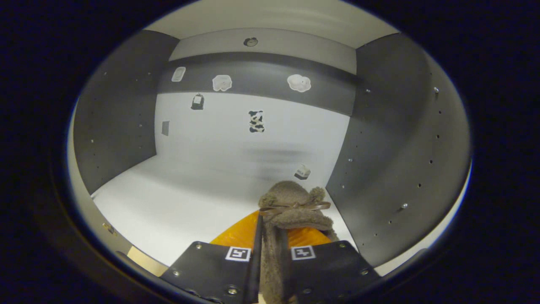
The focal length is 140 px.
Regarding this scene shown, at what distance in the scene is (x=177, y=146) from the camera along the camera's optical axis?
0.962 ft

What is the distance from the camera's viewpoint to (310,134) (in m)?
0.278

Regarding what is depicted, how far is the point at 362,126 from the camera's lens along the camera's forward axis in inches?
8.24

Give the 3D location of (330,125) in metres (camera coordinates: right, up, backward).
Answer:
(0.130, 0.072, -0.268)

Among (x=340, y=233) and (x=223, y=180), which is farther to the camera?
(x=223, y=180)

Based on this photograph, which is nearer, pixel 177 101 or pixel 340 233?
pixel 340 233

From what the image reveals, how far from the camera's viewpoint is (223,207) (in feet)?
0.668

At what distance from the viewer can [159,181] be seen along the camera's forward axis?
21.0 cm

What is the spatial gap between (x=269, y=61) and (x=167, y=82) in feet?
0.859

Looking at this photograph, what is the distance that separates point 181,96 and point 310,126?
0.312 meters

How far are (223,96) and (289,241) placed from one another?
0.295 m

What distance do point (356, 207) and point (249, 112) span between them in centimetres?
28.9

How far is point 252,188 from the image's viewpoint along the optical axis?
0.276m

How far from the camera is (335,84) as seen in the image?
0.232 m

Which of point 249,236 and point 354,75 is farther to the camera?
point 354,75

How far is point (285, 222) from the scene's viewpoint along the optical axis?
106 millimetres

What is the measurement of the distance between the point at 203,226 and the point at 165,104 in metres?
0.330

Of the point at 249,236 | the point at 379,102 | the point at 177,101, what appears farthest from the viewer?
the point at 177,101

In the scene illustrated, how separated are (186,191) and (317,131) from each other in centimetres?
29.9

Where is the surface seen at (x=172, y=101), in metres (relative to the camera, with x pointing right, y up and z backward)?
(-0.243, 0.150, -0.248)

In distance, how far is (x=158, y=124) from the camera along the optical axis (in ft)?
0.884

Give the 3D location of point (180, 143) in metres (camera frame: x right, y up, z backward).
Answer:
(-0.228, 0.032, -0.291)

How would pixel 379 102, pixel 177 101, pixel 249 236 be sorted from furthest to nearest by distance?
pixel 177 101 → pixel 379 102 → pixel 249 236
